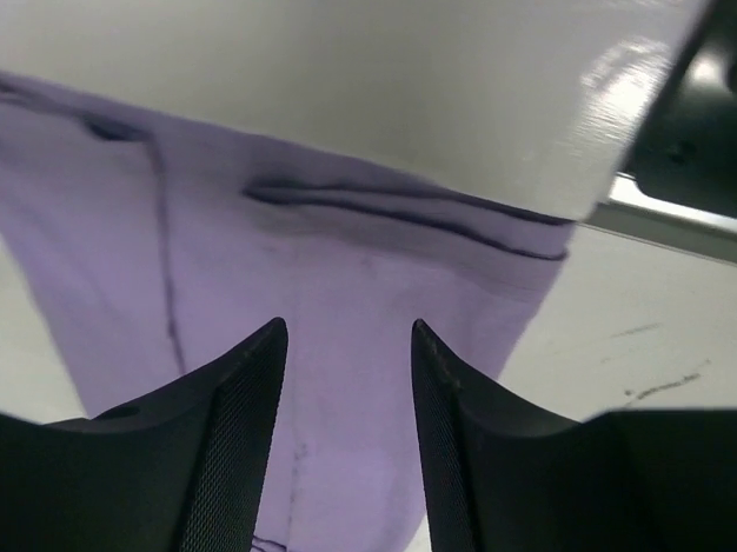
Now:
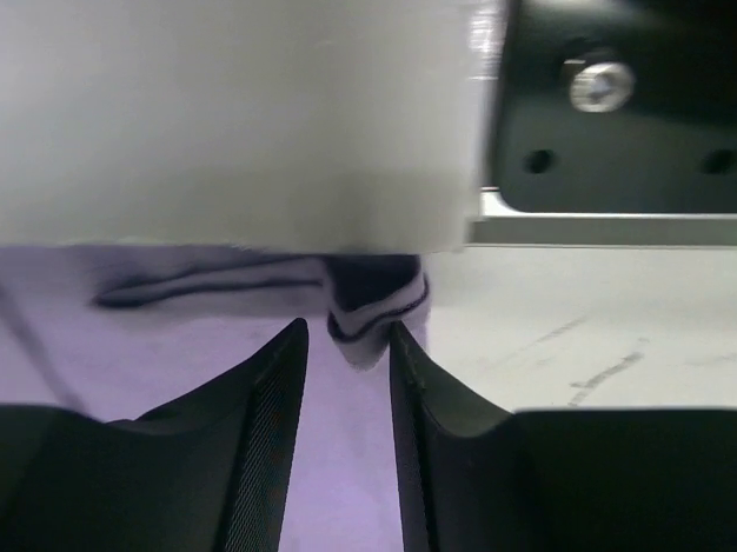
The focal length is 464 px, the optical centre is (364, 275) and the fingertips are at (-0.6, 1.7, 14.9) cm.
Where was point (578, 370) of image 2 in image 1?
[636, 377]
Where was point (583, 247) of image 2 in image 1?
[682, 253]
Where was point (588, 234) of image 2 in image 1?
[691, 241]
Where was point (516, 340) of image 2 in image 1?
[589, 331]
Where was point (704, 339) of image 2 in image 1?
out of view
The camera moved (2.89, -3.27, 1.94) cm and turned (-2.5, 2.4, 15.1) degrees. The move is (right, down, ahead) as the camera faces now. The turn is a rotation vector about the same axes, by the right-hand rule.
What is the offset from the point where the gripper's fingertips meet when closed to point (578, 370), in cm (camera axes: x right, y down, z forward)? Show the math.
In image 1: (636, 377)
Lens distortion: small
Without the rotation = (636, 377) rotated by (2.5, -2.4, -15.1) degrees = (623, 285)
Shift in y = 285 - 370 = -85 px
Pixels from centre = 285 - 275 = 10 px
Depth = (focal length · move down - pixels from centre · move ahead) / shift = (464 · (-3.27) - 10 · 1.94) / (-85) = (-1517.28 - 19.4) / (-85) = -1536.68 / (-85) = 18.1 cm
Right of the camera = (x - centre x) · depth / focal length = (578 - 364) · 18.1 / 464 = 8.3 cm
Down from the camera = (y - centre y) · depth / focal length = (370 - 275) · 18.1 / 464 = 3.7 cm
Offset = (right, down, depth) - fingertips = (8.3, 3.7, 18.1) - (-0.6, 1.7, 14.9) = (8.9, 2.0, 3.2) cm
Would the fingertips close on that exact spot? no
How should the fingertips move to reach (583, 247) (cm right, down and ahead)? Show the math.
In image 1: (682, 253)
Lens distortion: small
Without the rotation = (682, 253) rotated by (2.5, -2.4, -15.1) degrees = (638, 156)
Shift in y = 156 - 247 = -91 px
Pixels from centre = 156 - 275 = -119 px
Depth = (focal length · move down - pixels from centre · move ahead) / shift = (464 · (-3.27) - (-119) · 1.94) / (-91) = (-1517.28 - (-230.86)) / (-91) = -1286.42 / (-91) = 14.1 cm
Right of the camera = (x - centre x) · depth / focal length = (583 - 364) · 14.1 / 464 = 6.7 cm
Down from the camera = (y - centre y) · depth / focal length = (247 - 275) · 14.1 / 464 = -0.9 cm
Offset = (right, down, depth) - fingertips = (6.7, -0.9, 14.1) - (-0.6, 1.7, 14.9) = (7.3, -2.6, -0.8) cm
Would the fingertips close on that exact spot? no
